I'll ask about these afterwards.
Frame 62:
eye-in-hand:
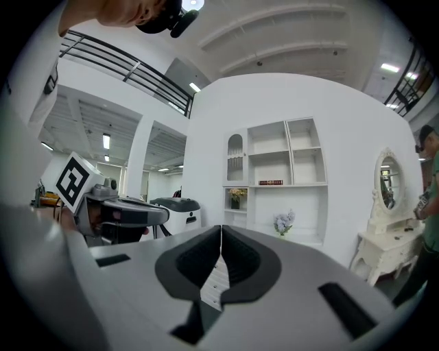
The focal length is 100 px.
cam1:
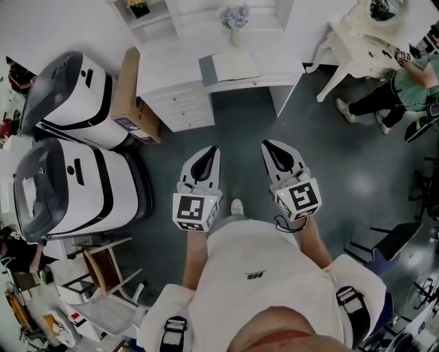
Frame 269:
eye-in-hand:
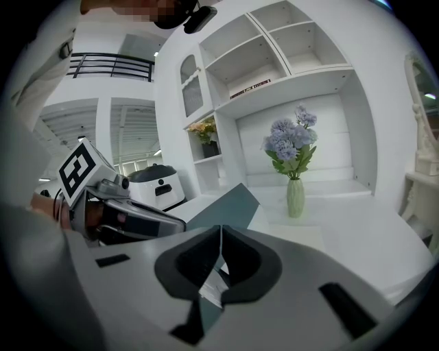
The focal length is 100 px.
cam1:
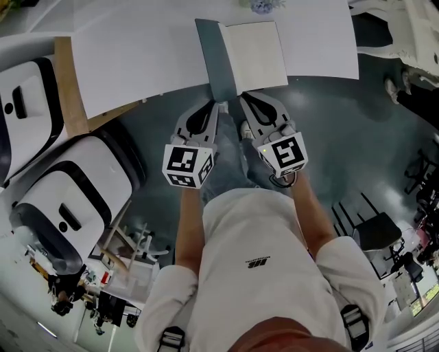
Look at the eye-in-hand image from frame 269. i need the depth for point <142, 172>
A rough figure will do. Roughly 803 millimetres.
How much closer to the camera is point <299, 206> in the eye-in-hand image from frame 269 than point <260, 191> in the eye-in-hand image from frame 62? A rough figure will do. 881 millimetres.
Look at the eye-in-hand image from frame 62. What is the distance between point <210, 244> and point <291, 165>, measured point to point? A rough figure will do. Roughly 956 millimetres.
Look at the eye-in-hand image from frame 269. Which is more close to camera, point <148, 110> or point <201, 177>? Point <201, 177>.
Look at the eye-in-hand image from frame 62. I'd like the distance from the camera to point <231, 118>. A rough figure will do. Roughly 1519 millimetres.
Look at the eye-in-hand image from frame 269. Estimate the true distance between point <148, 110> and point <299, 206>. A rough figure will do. Roughly 3027 millimetres.
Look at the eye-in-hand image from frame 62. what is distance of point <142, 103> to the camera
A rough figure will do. Roughly 1318 millimetres.
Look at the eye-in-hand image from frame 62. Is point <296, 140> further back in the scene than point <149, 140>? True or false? False.
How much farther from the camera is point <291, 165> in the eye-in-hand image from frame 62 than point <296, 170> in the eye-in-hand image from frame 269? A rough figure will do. 545 millimetres.
